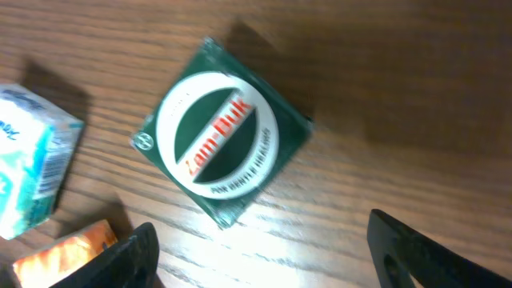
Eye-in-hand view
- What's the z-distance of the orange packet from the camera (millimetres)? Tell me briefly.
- Its depth is about 138 millimetres.
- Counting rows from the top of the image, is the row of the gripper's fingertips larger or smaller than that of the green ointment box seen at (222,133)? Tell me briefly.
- The row number is larger for the gripper's fingertips.
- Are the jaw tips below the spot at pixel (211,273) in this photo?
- No.
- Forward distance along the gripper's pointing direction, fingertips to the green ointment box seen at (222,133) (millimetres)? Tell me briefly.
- 30 millimetres in the pointing direction.
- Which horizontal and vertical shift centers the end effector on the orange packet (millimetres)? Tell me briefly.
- Slide 113 millimetres left and 48 millimetres down.
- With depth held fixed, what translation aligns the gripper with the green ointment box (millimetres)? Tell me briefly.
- Slide 13 millimetres left and 29 millimetres up.
